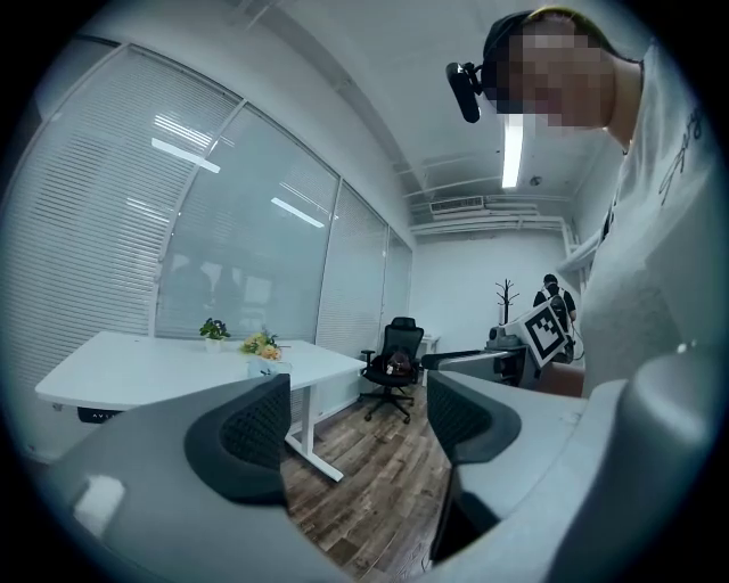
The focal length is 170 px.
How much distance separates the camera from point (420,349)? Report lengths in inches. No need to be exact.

114 inches

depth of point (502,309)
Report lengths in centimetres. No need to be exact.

241 centimetres

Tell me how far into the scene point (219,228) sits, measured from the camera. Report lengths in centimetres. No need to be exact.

75 centimetres

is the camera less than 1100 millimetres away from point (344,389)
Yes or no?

no

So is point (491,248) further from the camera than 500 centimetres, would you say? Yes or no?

no

